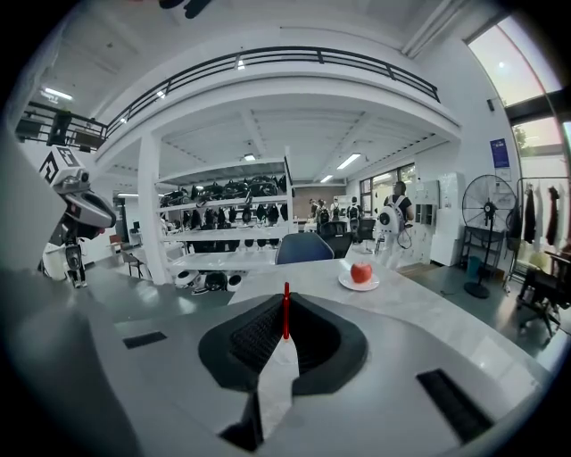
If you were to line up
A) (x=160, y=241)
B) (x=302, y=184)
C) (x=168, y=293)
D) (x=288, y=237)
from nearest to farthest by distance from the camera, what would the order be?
(x=288, y=237) → (x=168, y=293) → (x=160, y=241) → (x=302, y=184)

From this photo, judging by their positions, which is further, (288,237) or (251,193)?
(251,193)

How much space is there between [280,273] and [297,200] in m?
4.788

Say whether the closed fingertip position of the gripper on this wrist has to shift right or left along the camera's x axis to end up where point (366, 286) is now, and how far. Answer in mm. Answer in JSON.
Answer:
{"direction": "right", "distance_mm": 288}

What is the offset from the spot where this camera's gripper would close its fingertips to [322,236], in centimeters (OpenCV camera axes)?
(42.5, 5.4, 138.5)

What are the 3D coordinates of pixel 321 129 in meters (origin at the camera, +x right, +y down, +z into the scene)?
(0.727, -1.973, 2.327)

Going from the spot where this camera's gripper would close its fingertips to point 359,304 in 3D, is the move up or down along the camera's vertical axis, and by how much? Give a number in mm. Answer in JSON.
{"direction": "down", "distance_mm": 178}

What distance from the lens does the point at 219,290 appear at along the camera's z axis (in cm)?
160.9

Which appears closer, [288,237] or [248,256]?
[288,237]

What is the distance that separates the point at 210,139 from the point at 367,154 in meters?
4.234

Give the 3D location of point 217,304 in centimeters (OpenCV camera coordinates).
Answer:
(-77.9, 88.2, 131.9)

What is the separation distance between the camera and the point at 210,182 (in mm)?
2100

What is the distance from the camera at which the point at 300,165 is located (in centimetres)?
428.5

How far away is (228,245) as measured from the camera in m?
2.922

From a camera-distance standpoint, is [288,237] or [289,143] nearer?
[288,237]

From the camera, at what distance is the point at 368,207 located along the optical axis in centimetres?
465.0

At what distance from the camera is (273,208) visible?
2.015 m

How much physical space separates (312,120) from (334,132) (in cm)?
64.3

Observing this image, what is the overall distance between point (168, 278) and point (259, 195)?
2.017 metres

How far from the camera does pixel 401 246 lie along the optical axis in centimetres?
174.3

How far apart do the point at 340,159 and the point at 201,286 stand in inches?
182.82

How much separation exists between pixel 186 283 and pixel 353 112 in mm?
3720

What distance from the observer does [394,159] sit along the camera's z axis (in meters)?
3.140

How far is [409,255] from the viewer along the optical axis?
2.527 m

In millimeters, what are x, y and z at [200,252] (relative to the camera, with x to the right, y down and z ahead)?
(-1648, 476, 2333)

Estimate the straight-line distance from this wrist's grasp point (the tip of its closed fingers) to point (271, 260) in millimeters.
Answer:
1711

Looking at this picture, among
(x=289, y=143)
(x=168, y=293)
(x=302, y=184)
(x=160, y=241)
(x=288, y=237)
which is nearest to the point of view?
(x=288, y=237)
